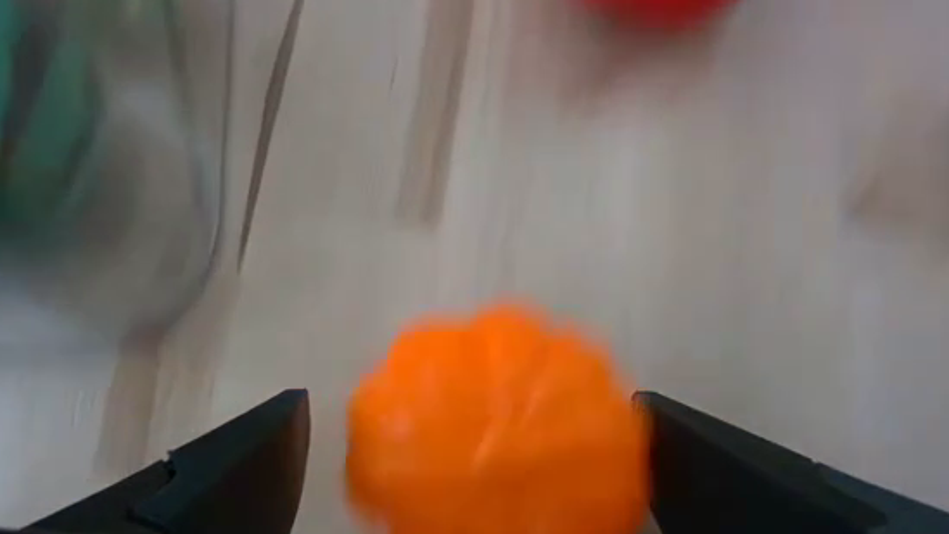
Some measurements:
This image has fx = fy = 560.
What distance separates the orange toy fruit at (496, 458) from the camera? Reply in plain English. About 8.2 cm.
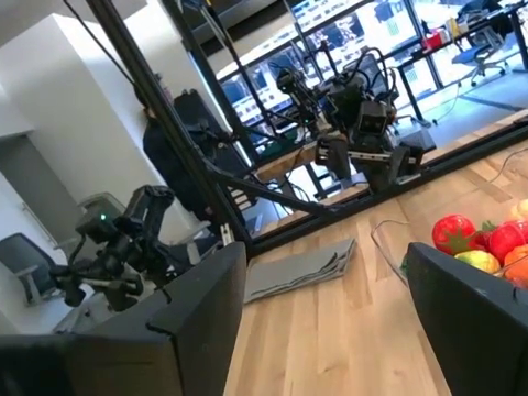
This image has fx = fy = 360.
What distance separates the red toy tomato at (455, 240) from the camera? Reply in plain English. About 45.8 cm.
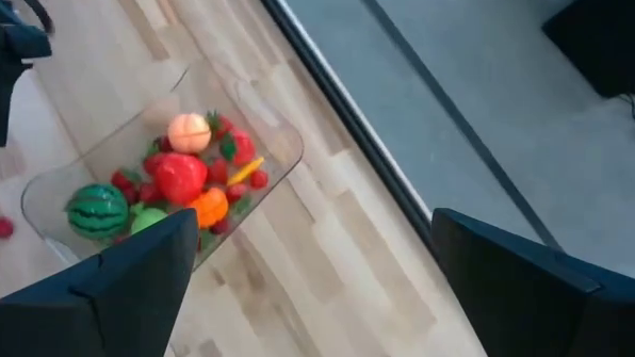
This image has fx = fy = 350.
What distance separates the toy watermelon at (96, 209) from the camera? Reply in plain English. About 36.3 cm.
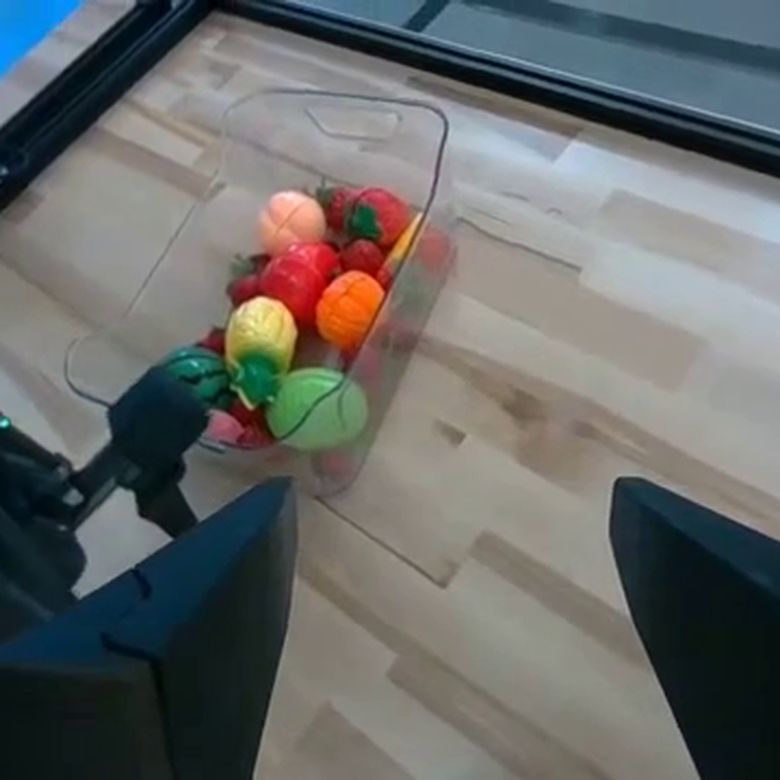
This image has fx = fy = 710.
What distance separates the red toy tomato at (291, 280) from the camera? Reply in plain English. About 46.9 cm.
